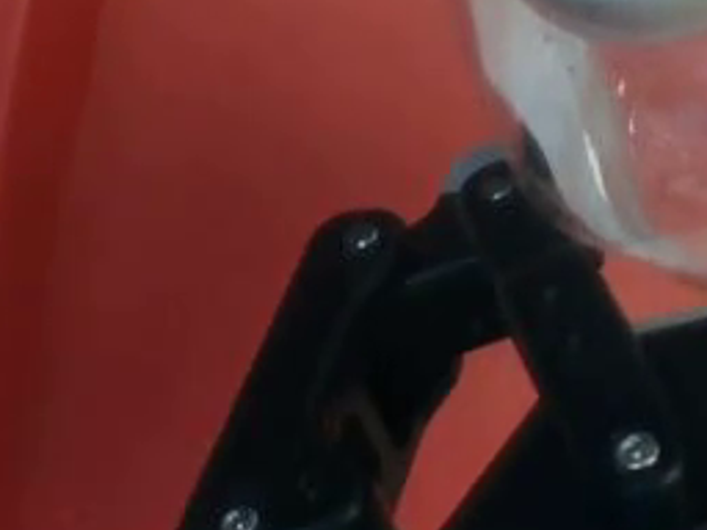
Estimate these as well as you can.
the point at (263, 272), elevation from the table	0.0 centimetres.
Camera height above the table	41.2 centimetres.
